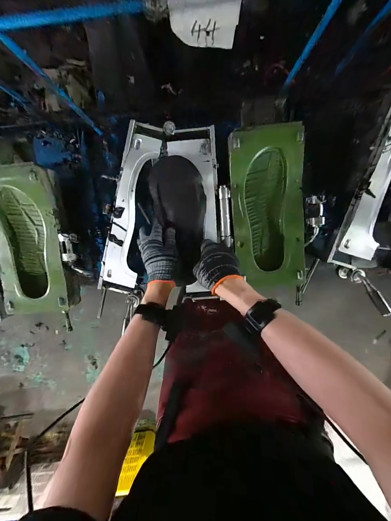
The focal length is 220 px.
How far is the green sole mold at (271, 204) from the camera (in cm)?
51.9
